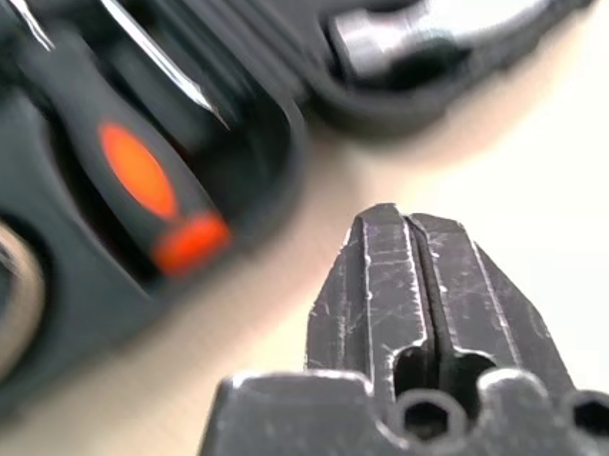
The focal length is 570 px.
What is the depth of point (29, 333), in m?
0.140
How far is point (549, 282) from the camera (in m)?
0.169
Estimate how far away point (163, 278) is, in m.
0.146
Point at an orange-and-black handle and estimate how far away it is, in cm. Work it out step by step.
Location: (143, 180)
Edge pixels: (86, 175), (154, 127)
Size in the image = √((154 − 86)² + (175 − 127)²) = 83 px
Real size ≈ 2.3 cm
Depth = focal length × real size / size in the image = 570 × 2.3 / 83 = 15.8 cm
